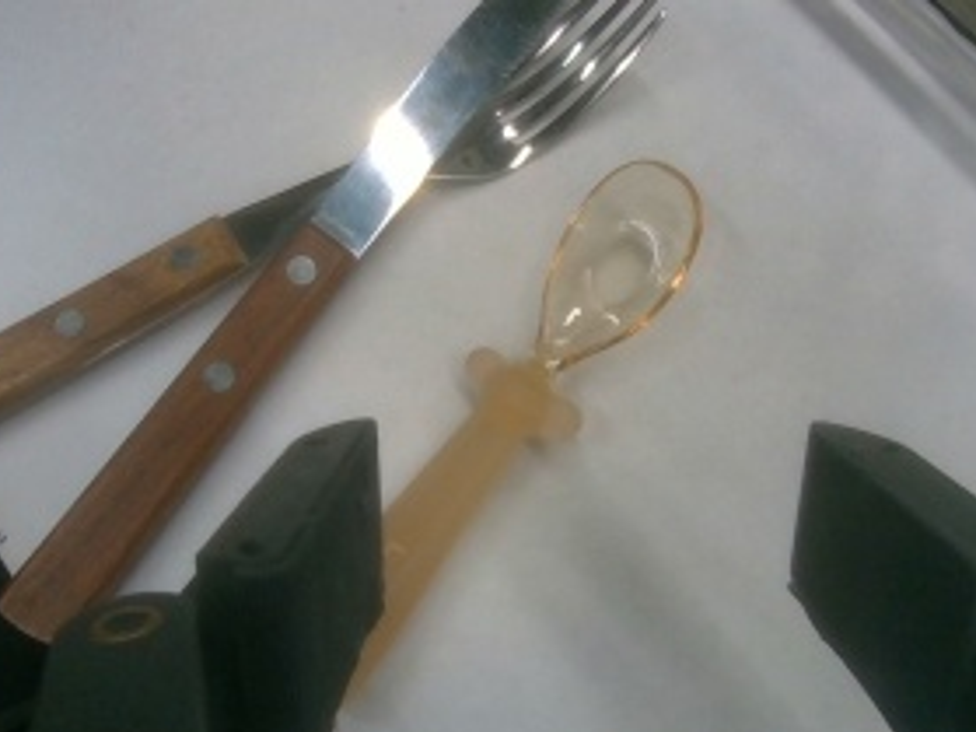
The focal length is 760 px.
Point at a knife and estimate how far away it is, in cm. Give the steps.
Pixel: (85, 555)
Opposite edges: (254, 282), (306, 324)
Span in the image = √((306 − 254)² + (324 − 282)²) = 67 px
Actual span ≈ 1.3 cm
Distance from the camera = focal length × actual span ÷ span in the image = 760 × 1.3 ÷ 67 = 14.7 cm
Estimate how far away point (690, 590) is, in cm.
15.6
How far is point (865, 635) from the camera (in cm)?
8.3
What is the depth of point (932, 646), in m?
0.072
